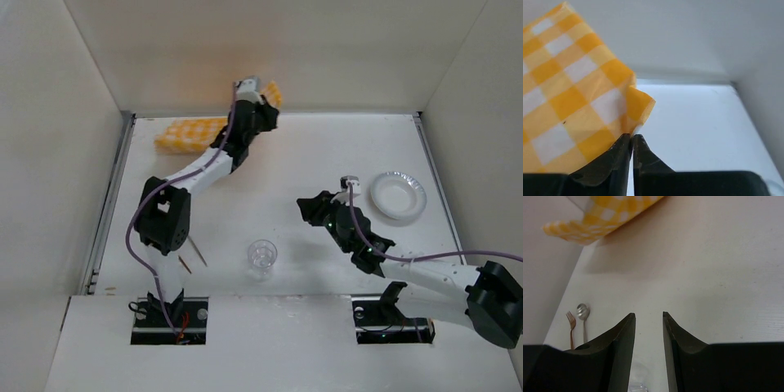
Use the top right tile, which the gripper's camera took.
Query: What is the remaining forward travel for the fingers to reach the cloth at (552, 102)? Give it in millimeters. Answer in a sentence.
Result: Counting only the direction the gripper points, the cloth at (552, 102) is ahead of the jaw tips by 41 millimeters.
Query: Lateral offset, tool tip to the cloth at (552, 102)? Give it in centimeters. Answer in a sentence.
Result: With respect to the gripper tips, the lateral displacement of the cloth at (552, 102) is 7.3 centimeters to the left.
